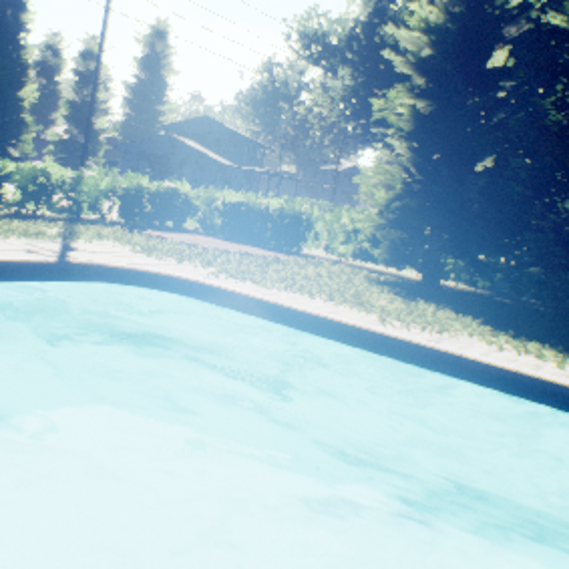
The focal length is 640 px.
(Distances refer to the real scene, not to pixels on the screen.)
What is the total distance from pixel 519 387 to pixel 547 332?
4.99m

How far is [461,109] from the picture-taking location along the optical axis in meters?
19.1

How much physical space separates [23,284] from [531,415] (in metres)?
8.98

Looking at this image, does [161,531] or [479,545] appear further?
[479,545]

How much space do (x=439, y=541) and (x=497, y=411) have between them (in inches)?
81.5

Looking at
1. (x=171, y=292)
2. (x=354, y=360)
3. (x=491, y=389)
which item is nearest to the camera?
(x=491, y=389)

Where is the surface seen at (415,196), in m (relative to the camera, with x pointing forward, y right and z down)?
(20.10, 3.93, -2.86)

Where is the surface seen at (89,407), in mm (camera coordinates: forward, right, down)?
(13802, -4160, 2472)

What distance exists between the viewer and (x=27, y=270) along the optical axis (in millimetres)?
12149

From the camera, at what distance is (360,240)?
23.3 m

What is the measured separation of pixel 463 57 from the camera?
18.3 meters

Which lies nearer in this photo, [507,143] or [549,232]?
[549,232]

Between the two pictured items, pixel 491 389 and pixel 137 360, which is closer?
pixel 491 389

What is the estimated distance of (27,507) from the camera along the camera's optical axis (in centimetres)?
936

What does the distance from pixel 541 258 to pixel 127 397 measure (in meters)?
10.6

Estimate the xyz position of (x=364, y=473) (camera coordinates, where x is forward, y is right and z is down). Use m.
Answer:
(11.62, 1.25, 3.00)

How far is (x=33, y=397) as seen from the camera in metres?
13.0

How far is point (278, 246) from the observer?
973 inches

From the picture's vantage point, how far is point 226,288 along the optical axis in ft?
42.6

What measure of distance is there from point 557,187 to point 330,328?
902cm

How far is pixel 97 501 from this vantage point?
989 cm

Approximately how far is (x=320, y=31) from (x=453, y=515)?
32675 millimetres

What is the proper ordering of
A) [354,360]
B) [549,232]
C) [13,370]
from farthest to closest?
[549,232], [13,370], [354,360]
